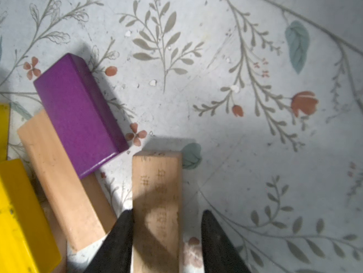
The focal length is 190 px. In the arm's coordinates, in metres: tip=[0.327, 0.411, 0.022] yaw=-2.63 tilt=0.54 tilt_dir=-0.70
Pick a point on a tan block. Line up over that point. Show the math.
Tan block: at (157, 176)
Going straight down, the gripper lands at: (169, 221)
Gap right in the image ≈ -0.004 m
Gap up in the image ≈ 0.023 m
Image right, in the arm's axes = (cos(yaw), sin(yaw)) = (cos(-2.63), sin(-2.63)) = (-0.872, -0.490)
Image up, in the arm's axes = (-sin(yaw), cos(yaw)) = (0.490, -0.872)
Move = gap right × image right + gap up × image up = -0.004 × (-0.872, -0.490) + 0.023 × (0.490, -0.872) = (0.015, -0.018) m
Target = tip + move = (0.327, 0.411) + (0.015, -0.018) = (0.342, 0.393) m
Distance to move = √(0.015² + (-0.018)²) = 0.023 m
Lined up already (within 0.02 m)? 0.023 ≥ 0.02, so no
